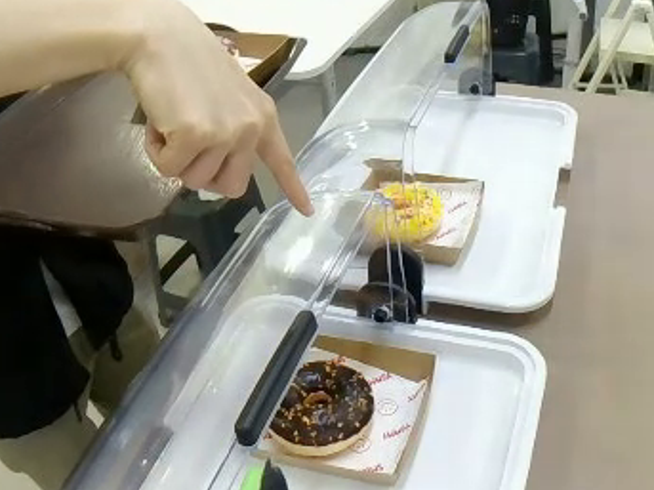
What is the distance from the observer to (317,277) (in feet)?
1.460

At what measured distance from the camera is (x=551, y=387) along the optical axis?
0.582 meters

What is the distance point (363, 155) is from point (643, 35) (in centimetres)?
153.7

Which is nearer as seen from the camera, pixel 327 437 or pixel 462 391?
pixel 327 437

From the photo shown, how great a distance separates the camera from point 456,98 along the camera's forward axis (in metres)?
0.990

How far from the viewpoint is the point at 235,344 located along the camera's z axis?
0.419m

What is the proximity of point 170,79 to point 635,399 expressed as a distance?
0.467 metres

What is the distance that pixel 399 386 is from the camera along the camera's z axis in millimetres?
591

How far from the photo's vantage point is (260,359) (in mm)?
396

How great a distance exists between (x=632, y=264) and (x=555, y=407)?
0.226 metres

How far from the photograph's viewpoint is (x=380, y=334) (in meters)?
0.632

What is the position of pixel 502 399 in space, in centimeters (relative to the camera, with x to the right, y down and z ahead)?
(14.9, 13.3, 57.0)

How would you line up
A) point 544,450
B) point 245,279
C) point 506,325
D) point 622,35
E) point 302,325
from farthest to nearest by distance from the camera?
point 622,35 > point 506,325 > point 544,450 > point 245,279 > point 302,325

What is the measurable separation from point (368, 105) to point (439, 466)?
0.347 metres

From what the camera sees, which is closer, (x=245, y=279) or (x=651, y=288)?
(x=245, y=279)

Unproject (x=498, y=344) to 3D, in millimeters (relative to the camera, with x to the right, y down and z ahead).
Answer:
(152, 89, 599)

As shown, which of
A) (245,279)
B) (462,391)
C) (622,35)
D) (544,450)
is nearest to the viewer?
(245,279)

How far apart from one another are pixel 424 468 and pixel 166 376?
22.7 centimetres

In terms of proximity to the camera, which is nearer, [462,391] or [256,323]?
[256,323]

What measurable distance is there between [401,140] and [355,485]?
11.77 inches

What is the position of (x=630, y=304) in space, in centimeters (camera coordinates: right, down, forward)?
(30.6, 6.0, 65.3)

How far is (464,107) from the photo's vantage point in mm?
977

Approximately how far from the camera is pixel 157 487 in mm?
347
